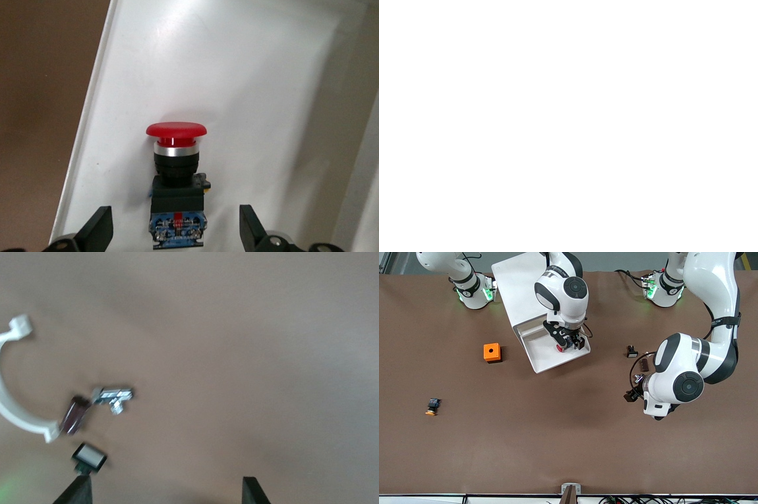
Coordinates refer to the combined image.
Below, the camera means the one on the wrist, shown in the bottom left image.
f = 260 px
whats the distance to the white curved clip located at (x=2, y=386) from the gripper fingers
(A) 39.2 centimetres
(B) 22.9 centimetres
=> (A)
